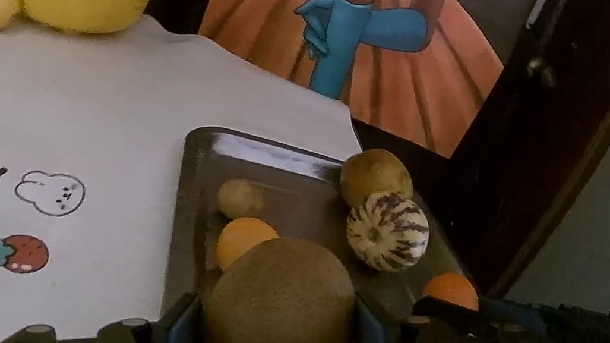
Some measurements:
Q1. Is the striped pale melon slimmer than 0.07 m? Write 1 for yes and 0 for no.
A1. 1

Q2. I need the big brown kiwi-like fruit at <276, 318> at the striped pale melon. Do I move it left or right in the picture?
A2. right

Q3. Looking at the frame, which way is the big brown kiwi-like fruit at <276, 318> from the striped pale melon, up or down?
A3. down

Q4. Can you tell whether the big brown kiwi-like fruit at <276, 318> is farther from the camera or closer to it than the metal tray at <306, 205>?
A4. closer

